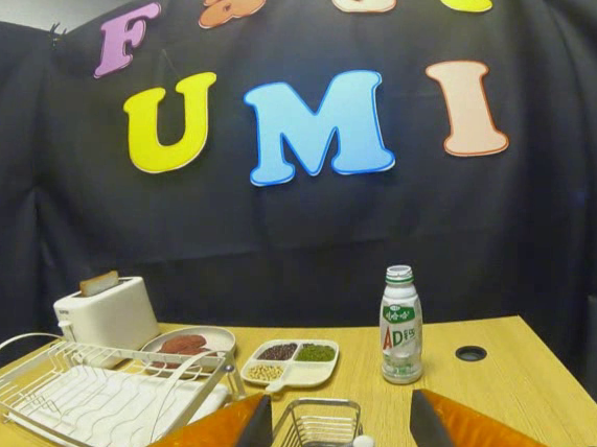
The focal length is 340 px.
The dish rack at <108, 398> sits 0.423 meters from the camera.
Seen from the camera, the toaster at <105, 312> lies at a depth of 0.569 meters.
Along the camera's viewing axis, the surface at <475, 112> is 0.701 meters out.
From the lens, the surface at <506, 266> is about 0.699 meters away.
